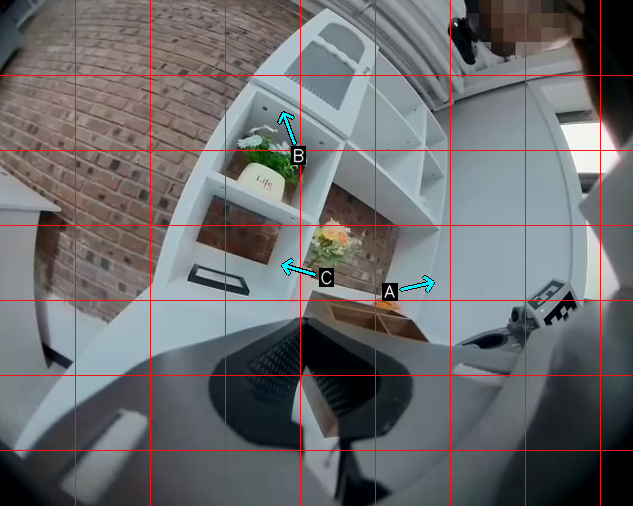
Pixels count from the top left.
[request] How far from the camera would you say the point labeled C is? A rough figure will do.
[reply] 46 cm
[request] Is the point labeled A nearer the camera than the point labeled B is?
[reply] no
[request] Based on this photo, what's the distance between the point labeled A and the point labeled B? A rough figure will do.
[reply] 100 cm
